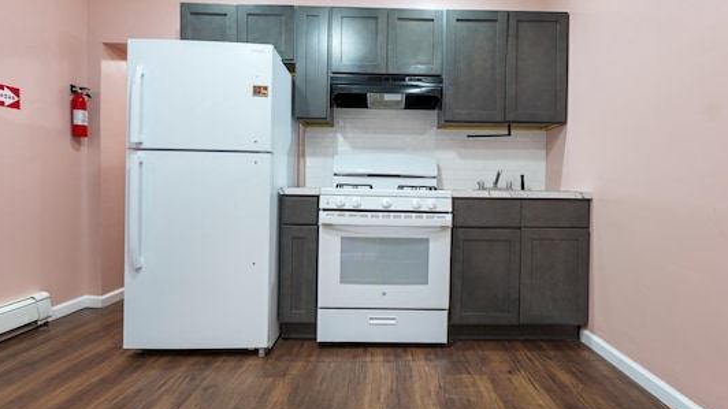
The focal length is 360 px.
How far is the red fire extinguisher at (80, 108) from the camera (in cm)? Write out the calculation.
Endpoints: (80, 86), (81, 138)
True size ≈ 37.4 cm
Size in pixels = √((81 - 80)² + (138 - 86)²) = 52 px
Distance = focal length × true size / size in pixels = 360 × 37.4 / 52 = 258.9 cm
